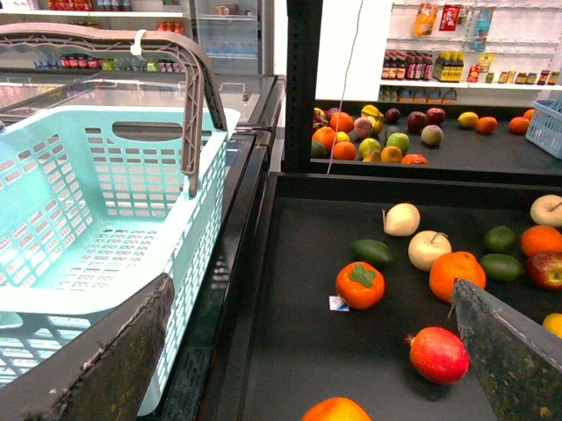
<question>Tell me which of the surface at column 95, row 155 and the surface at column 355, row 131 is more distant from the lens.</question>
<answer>the surface at column 355, row 131</answer>
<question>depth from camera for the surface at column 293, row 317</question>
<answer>616 millimeters</answer>
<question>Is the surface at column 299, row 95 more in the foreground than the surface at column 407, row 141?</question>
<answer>yep</answer>
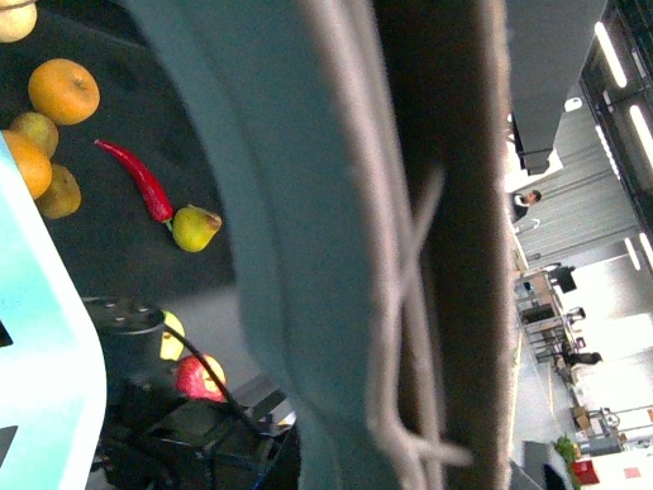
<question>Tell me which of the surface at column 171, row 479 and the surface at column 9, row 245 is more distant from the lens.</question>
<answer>the surface at column 171, row 479</answer>
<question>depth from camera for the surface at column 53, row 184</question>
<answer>560 millimeters</answer>
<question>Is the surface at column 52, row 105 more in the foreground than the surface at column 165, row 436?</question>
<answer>nope</answer>
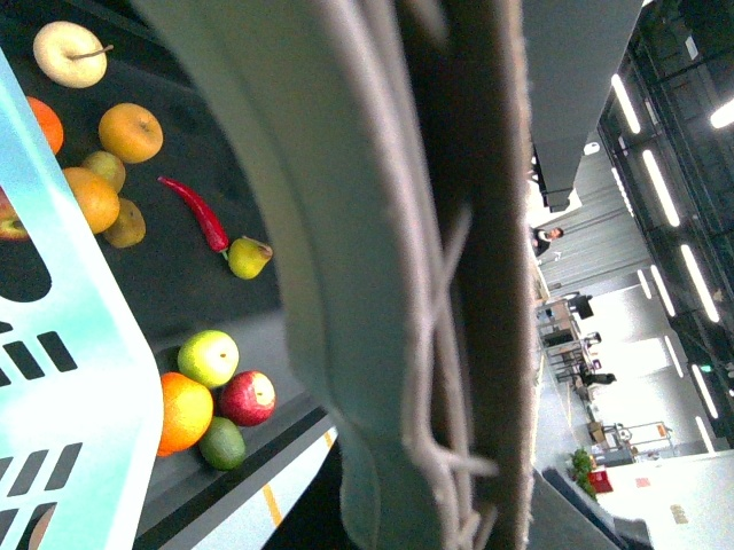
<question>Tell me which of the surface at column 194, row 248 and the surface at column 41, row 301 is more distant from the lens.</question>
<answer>the surface at column 194, row 248</answer>
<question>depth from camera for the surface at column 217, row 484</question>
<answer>590 millimeters</answer>
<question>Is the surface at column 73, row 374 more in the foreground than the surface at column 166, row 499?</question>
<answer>yep</answer>
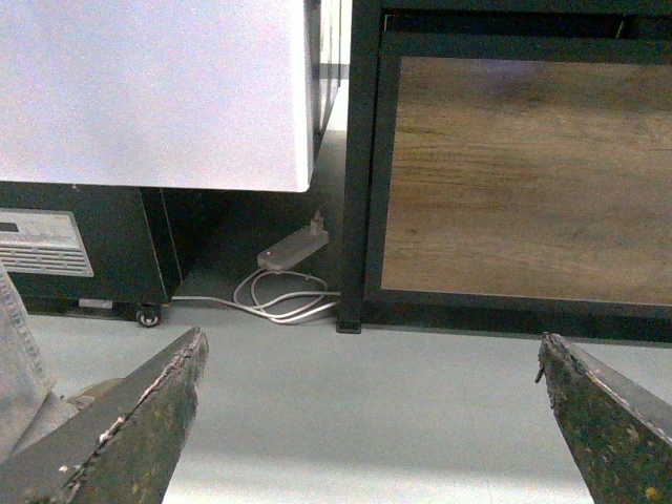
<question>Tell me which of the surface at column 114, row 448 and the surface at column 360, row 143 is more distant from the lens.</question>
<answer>the surface at column 360, row 143</answer>
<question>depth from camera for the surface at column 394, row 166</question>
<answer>661 millimeters</answer>
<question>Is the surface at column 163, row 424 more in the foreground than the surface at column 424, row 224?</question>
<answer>yep</answer>
